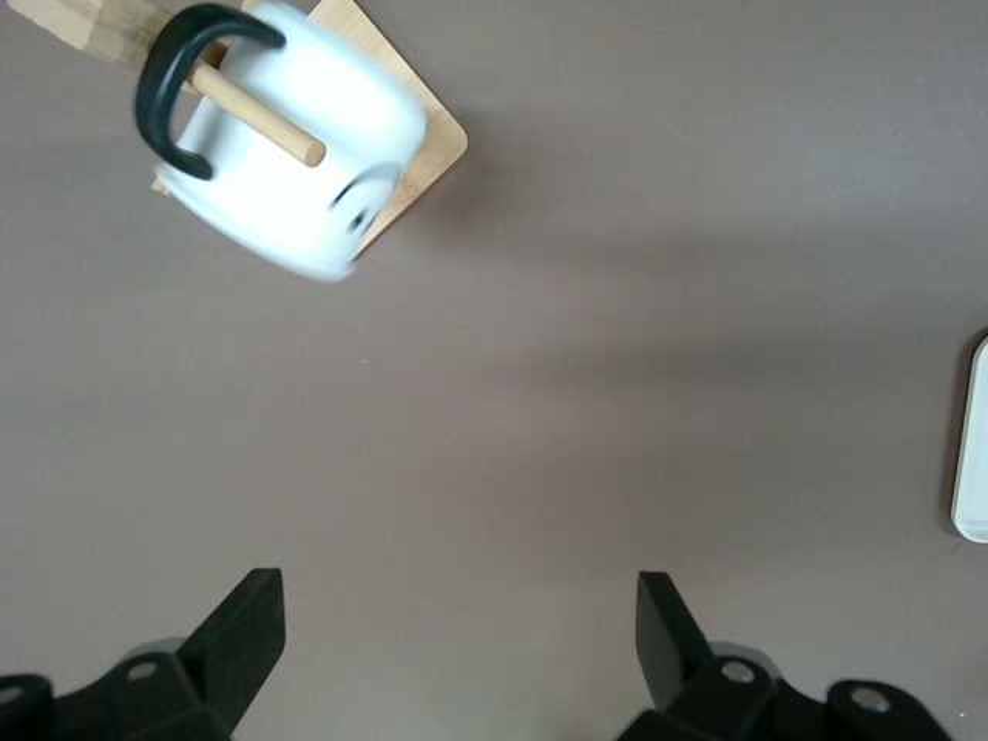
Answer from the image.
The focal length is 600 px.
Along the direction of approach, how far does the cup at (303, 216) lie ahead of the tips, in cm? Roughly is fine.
9 centimeters
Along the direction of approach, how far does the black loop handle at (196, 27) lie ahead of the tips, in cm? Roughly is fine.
5 centimeters
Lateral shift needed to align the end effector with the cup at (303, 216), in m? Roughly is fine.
Left 0.07 meters
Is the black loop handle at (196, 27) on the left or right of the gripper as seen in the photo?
Left
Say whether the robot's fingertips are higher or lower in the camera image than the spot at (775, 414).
Lower
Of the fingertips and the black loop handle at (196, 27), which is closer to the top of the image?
The black loop handle at (196, 27)
